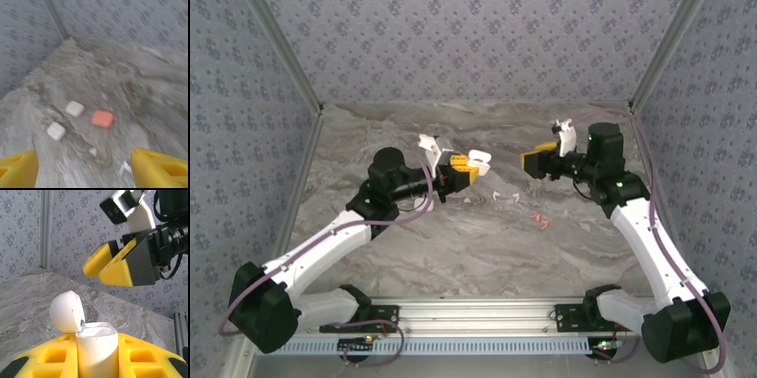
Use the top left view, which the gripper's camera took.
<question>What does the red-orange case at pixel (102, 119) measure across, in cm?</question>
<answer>6.1 centimeters</answer>
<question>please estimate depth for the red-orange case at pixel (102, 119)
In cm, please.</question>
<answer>42.9 centimeters</answer>
